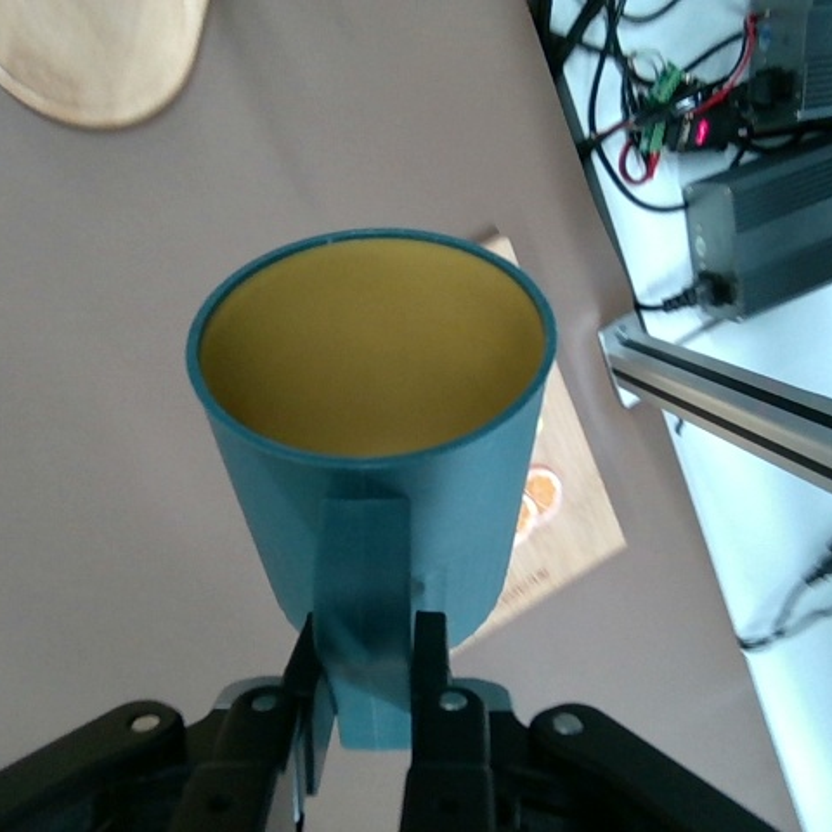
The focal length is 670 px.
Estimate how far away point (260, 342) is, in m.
0.173
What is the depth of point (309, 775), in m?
0.127
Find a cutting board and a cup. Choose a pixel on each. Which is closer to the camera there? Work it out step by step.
Cutting board: pixel (101, 65), depth ≈ 40.8 cm
Cup: pixel (370, 364), depth ≈ 20.2 cm
Compare the depths: 20.2 < 40.8
Closer to the camera: cup
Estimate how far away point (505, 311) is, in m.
0.172
